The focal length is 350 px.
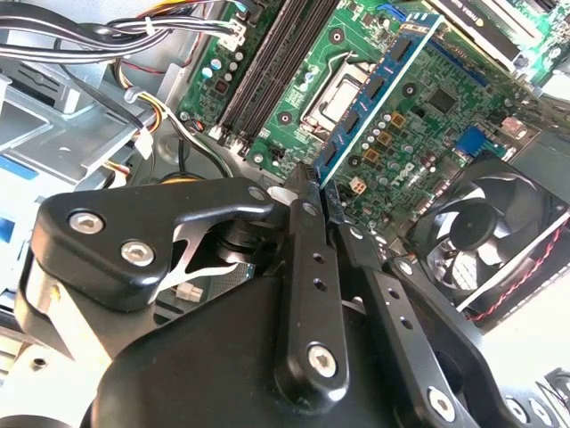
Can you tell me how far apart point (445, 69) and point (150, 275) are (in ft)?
0.96

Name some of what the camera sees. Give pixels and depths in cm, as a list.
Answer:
- green motherboard (427, 108): 29.8 cm

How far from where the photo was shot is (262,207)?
0.12 metres

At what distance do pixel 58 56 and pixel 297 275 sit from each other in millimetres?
202

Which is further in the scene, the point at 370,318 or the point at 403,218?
the point at 403,218

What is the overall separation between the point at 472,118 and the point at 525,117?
40mm

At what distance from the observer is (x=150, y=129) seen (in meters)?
0.27

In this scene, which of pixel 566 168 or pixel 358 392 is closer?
pixel 358 392

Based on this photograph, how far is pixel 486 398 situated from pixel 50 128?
0.745 feet

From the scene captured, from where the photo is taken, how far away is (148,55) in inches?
11.28

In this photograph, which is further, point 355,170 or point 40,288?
point 355,170

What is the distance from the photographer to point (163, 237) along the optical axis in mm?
80

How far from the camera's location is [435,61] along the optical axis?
280mm

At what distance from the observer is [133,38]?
22.0cm

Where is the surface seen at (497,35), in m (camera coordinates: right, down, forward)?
(0.127, -0.105, 0.208)

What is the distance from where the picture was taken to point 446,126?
1.004 ft

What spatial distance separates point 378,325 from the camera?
0.08 m

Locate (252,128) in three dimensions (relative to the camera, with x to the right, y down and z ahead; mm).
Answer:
(-27, -70, 299)
